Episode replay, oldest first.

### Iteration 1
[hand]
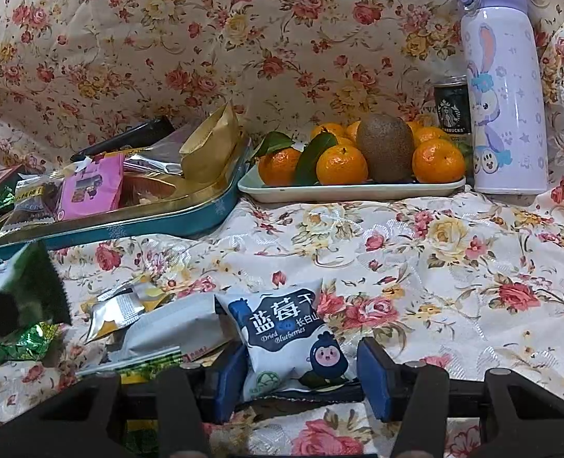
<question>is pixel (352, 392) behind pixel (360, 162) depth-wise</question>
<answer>Nope</answer>
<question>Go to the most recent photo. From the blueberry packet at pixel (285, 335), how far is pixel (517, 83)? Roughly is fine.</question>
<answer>Roughly 25 centimeters</answer>
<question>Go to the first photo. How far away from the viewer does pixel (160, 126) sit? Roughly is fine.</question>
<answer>Roughly 42 centimeters</answer>

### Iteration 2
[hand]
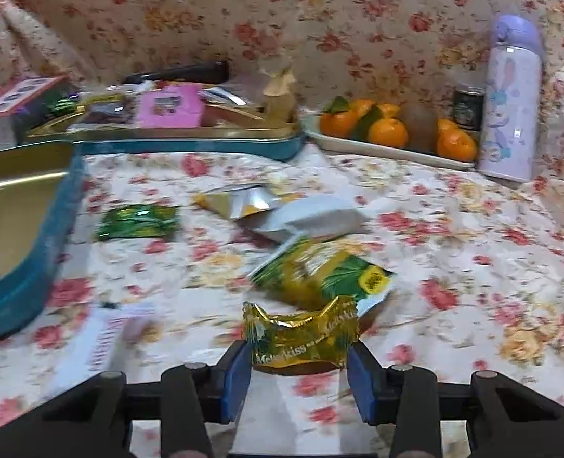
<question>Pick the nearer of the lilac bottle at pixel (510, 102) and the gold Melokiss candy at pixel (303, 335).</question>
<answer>The gold Melokiss candy</answer>
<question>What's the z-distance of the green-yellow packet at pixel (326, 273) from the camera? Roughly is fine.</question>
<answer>Roughly 18 centimeters</answer>
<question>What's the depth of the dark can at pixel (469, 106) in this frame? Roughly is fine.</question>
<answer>Roughly 41 centimeters</answer>
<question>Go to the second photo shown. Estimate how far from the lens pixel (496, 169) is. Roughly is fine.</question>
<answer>Roughly 36 centimeters</answer>

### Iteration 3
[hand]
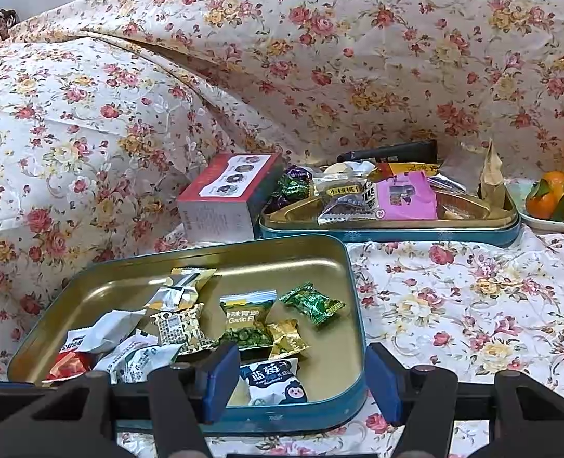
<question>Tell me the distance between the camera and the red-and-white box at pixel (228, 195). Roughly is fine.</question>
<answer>Roughly 46 centimeters</answer>
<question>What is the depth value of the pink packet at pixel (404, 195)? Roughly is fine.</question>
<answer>Roughly 42 centimeters</answer>
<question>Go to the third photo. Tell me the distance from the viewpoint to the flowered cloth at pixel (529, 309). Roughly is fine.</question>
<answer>Roughly 28 centimeters</answer>
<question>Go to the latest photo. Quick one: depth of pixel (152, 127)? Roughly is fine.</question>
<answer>Roughly 48 centimeters</answer>
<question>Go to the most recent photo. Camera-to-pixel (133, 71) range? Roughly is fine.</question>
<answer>Roughly 50 centimeters</answer>
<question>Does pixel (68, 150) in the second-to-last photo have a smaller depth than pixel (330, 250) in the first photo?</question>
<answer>Nope</answer>
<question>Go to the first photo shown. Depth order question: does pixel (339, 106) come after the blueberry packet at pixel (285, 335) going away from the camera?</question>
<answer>Yep</answer>
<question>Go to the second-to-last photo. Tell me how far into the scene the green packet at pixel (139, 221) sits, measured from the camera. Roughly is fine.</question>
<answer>Roughly 24 centimeters</answer>
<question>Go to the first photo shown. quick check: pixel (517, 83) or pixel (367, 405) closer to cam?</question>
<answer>Pixel (367, 405)</answer>
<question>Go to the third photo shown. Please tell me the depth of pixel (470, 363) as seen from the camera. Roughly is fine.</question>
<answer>Roughly 25 centimeters</answer>
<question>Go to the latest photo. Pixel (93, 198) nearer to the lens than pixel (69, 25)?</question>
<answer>Yep</answer>
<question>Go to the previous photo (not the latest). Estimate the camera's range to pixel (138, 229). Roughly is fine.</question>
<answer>Roughly 24 centimeters</answer>
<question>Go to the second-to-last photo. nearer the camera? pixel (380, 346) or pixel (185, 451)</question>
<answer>Pixel (185, 451)</answer>
